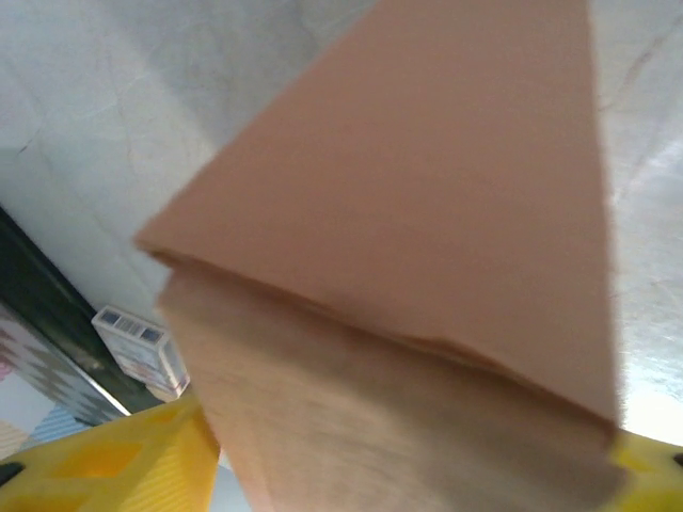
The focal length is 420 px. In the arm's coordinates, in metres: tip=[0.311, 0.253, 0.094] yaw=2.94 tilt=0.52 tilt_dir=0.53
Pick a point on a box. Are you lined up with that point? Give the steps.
Box: pixel (141, 346)
Where the gripper would land: (434, 200)
Gap right in the picture: about -0.192 m
Gap up in the picture: about -0.178 m
Picture right, in the arm's axes = (cos(yaw), sin(yaw)) = (cos(2.94), sin(2.94)) = (-0.980, 0.200)
Picture up, in the arm's axes = (-sin(yaw), cos(yaw)) = (-0.200, -0.980)
Move = gap right * picture right + gap up * picture up = -0.192 * (-0.980, 0.200) + (-0.178) * (-0.200, -0.980) = (0.224, 0.136) m
Target = tip + move = (0.311, 0.253) + (0.224, 0.136) = (0.535, 0.389) m
Length of the move = sqrt(0.224^2 + 0.136^2) = 0.262 m
Lined up (within 0.02 m)? 0.262 >= 0.02, so no
